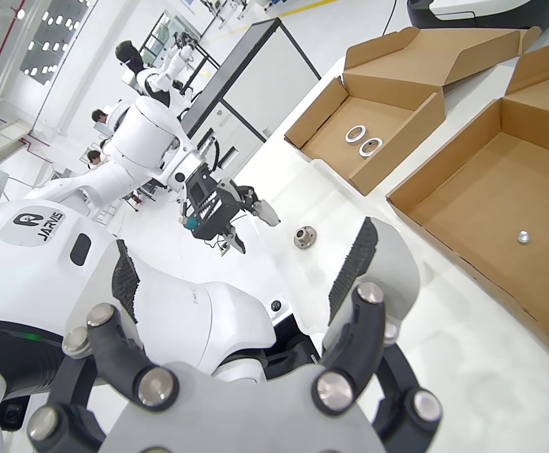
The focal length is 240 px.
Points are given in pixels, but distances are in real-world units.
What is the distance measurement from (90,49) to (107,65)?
1.254 ft

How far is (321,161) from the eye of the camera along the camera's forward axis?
2.035 feet

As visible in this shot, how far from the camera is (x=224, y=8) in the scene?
4.187 metres

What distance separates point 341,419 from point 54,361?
388mm

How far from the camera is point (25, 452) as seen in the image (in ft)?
7.245

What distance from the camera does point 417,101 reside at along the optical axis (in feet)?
1.633

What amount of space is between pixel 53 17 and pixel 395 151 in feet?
22.190

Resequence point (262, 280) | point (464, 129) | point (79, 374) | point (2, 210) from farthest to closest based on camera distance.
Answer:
point (262, 280)
point (464, 129)
point (2, 210)
point (79, 374)

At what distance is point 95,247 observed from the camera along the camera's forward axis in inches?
13.82

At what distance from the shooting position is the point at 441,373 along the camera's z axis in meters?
0.311

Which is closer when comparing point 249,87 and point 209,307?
point 209,307

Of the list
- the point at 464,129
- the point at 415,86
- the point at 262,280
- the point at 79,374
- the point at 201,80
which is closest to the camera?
the point at 79,374

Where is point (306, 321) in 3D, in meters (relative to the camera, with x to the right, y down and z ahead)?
(0.057, 0.185, 0.462)

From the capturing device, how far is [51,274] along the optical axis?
0.855 ft

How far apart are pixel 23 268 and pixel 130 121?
0.232m

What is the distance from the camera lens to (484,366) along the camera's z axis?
28.9cm

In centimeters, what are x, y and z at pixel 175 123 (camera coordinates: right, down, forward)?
(-15.1, -15.3, 33.8)

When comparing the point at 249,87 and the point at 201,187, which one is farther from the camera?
the point at 249,87

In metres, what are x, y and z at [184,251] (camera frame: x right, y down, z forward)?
(-1.090, 0.309, 2.702)

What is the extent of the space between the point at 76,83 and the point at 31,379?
6531 mm

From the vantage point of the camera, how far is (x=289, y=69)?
0.979 meters

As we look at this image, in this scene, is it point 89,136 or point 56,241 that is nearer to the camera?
point 56,241

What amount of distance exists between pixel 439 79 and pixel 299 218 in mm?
391
